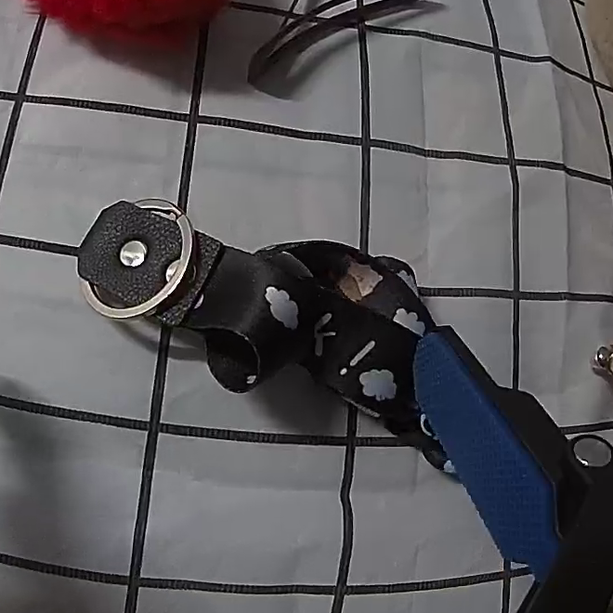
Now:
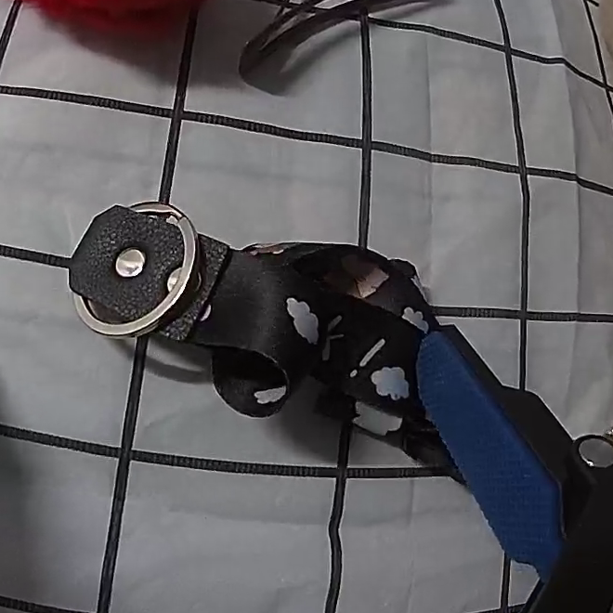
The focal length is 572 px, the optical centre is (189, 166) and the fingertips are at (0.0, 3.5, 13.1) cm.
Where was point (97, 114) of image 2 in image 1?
[120, 120]
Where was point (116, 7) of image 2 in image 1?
[135, 22]
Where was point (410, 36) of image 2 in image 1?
[405, 41]
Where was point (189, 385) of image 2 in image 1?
[199, 364]
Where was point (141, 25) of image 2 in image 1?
[158, 37]
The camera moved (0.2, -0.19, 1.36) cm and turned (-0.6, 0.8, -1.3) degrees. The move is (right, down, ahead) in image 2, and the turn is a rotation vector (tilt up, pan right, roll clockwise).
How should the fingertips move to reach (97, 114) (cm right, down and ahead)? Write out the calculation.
Same point in image 1: (120, 120)
Lens distortion: small
Without the rotation = (120, 120) rotated by (0.6, -0.8, 1.3) degrees = (113, 112)
Disparity in x = 113 - 97 = 16 px
Pixels from centre = 113 - 189 = -76 px
Depth = (focal length × move right - pixels from centre × move ahead) / disparity = (572 × 0.2 - (-76) × 1.36) / 16 = (114.4 - (-103.36)) / 16 = 217.76 / 16 = 13.6 cm
Right of the camera = (x - centre x) × depth / focal length = (97 - 189) × 13.6 / 572 = -2.2 cm
Down from the camera = (y - centre y) × depth / focal length = (114 - 166) × 13.6 / 572 = -1.2 cm
Offset = (right, down, depth) - fingertips = (-2.2, -1.2, 13.6) - (0.0, 3.5, 13.1) = (-2.2, -4.7, 0.5) cm
Between the fingers? no
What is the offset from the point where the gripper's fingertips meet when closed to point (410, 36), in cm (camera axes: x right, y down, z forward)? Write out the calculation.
Same point in image 1: (405, 41)
Lens distortion: large, but it mostly cancels out here
Without the rotation = (405, 41) rotated by (0.6, -0.8, 1.3) degrees = (399, 40)
Disparity in x = 399 - 410 = -11 px
Pixels from centre = 399 - 189 = 210 px
Depth = (focal length × move right - pixels from centre × move ahead) / disparity = (572 × 0.2 - 210 × 1.36) / (-11) = (114.4 - 285.6) / (-11) = -171.2 / (-11) = 15.6 cm
Right of the camera ≈ 6.5 cm
Down from the camera ≈ -3.8 cm
Offset = (right, down, depth) - fingertips = (6.5, -3.8, 15.6) - (0.0, 3.5, 13.1) = (6.5, -7.3, 2.5) cm
Between the fingers? no
